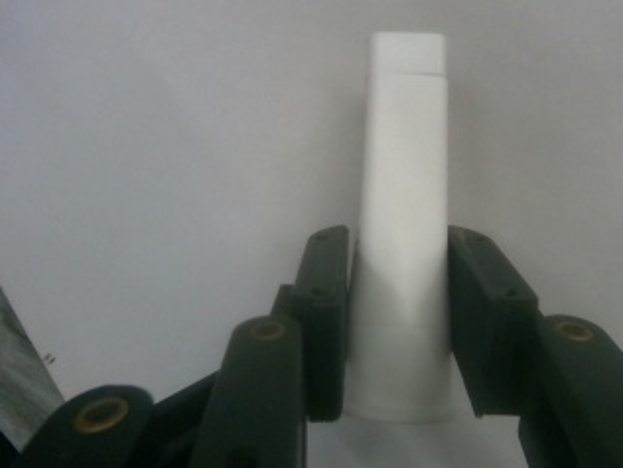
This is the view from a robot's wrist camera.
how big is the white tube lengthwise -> 7.6 centimetres
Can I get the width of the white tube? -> 1.7 centimetres
